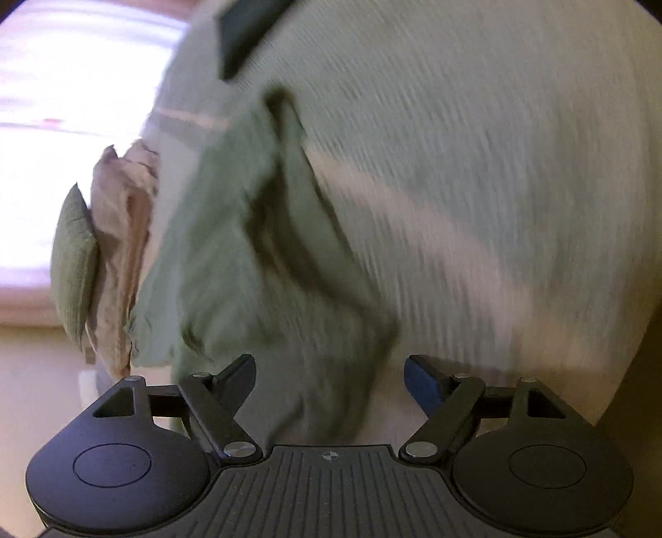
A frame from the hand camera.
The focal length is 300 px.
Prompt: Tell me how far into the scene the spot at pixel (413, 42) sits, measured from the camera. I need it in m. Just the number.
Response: 0.159

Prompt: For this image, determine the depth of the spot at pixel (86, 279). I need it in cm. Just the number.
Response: 69.1

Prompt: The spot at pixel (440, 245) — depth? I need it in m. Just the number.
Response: 0.154

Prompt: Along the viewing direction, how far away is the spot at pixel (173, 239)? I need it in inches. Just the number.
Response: 19.0

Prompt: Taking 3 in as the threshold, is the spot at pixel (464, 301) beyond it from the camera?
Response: Yes

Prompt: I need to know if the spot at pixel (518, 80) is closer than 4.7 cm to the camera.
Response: No

